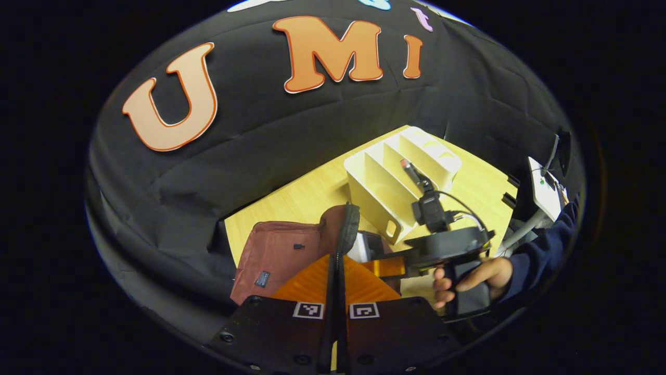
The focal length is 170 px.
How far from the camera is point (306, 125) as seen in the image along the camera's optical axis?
49.3cm

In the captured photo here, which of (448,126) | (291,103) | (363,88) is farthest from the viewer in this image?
(448,126)

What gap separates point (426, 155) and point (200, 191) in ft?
2.54

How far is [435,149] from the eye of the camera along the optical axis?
485 mm

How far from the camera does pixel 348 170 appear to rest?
17.48 inches

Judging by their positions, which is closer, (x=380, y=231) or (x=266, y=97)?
(x=266, y=97)

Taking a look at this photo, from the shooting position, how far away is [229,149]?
401 mm

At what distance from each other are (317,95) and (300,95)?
5.7 cm

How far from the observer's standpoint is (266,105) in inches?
14.26

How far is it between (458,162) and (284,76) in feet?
1.94

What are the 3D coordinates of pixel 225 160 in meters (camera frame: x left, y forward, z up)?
(0.319, 0.420, 0.106)

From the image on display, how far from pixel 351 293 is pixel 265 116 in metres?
0.47

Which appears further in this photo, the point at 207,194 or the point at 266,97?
the point at 207,194

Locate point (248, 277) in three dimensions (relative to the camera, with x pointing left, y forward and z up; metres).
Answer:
(0.198, 0.315, -0.234)

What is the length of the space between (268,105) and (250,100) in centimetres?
5.6

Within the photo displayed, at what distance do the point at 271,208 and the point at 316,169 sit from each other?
0.904 ft

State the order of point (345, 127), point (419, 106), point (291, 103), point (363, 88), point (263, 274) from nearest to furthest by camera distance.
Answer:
1. point (263, 274)
2. point (291, 103)
3. point (363, 88)
4. point (345, 127)
5. point (419, 106)

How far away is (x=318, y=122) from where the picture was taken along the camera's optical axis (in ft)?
1.67

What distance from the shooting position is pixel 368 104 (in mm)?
563

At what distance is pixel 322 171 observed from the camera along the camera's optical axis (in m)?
0.71

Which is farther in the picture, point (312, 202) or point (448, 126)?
point (448, 126)

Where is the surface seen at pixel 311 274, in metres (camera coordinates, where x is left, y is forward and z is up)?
(0.014, 0.104, -0.067)

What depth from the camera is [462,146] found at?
1012 mm
